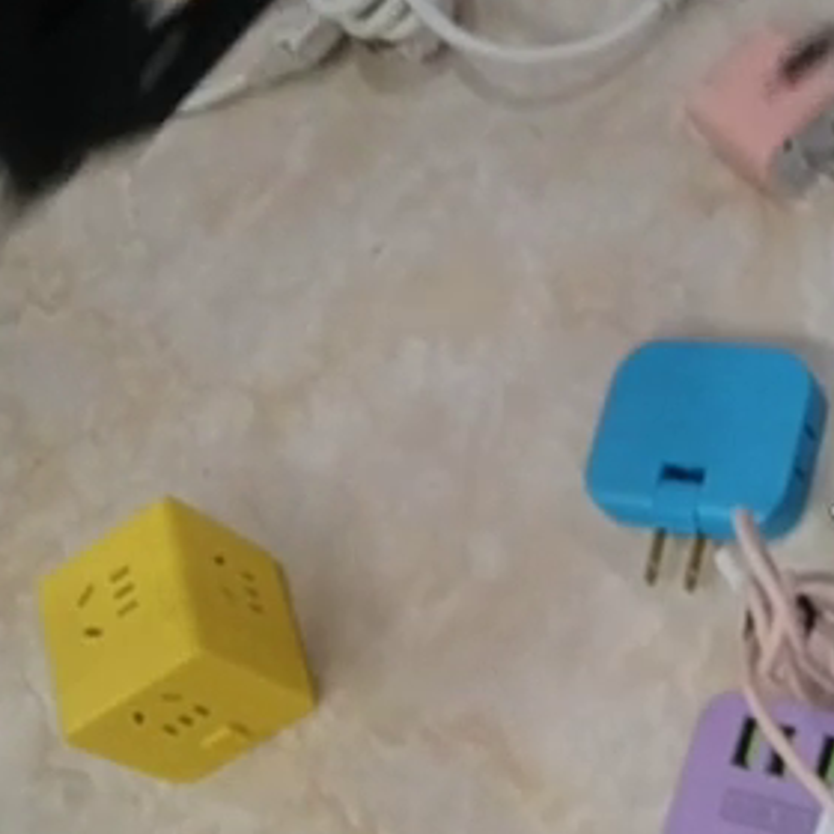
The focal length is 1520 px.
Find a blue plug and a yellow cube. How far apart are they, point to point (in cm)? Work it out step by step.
Blue plug: pixel (710, 427), depth ≈ 43.3 cm
Yellow cube: pixel (174, 644), depth ≈ 41.8 cm
Gap across the image ≈ 16.6 cm
Depth gap = 43.3 - 41.8 = 1.5 cm
Total distance = √(gap across the image² + depth gap²) = √(16.6² + 1.5²) = 16.7 cm
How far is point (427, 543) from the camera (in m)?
0.475
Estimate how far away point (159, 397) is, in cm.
56.2
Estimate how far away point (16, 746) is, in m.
0.506
